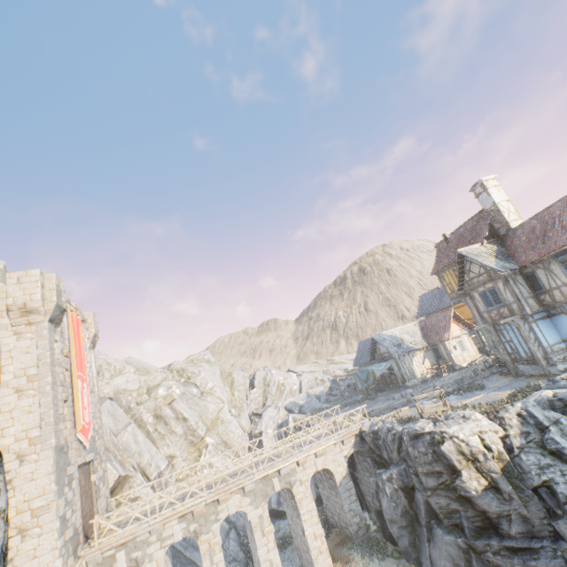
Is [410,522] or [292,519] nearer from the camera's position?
[410,522]

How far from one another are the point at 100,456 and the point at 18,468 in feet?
26.1

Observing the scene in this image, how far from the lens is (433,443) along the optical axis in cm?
1454

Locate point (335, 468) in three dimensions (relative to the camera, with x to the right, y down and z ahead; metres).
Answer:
(3.56, 12.71, 19.50)

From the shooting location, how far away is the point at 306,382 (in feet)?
144

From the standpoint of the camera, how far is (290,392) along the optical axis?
1626 inches

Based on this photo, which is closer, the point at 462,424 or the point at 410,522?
the point at 462,424

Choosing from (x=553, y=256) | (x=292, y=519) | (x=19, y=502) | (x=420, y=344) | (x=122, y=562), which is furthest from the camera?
(x=420, y=344)

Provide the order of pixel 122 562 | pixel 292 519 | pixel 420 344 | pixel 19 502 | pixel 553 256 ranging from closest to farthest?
1. pixel 19 502
2. pixel 122 562
3. pixel 553 256
4. pixel 292 519
5. pixel 420 344

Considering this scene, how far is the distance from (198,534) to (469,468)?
14.9m

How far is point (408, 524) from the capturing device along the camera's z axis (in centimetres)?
1602

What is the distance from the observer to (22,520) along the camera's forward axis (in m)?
12.5

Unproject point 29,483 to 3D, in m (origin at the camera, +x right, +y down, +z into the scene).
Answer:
(-11.69, 9.20, 13.05)

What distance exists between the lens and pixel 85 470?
17.5 meters

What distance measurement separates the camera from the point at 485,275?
2122 centimetres

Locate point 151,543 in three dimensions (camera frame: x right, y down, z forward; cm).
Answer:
(-711, 1405, 1532)

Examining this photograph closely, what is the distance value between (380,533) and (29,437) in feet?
70.7

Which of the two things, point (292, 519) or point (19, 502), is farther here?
point (292, 519)

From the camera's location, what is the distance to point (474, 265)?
22.0 m

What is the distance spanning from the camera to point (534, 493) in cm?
1192

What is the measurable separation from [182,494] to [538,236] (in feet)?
95.4

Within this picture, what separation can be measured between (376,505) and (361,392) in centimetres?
1727

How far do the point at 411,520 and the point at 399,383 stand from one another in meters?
17.0
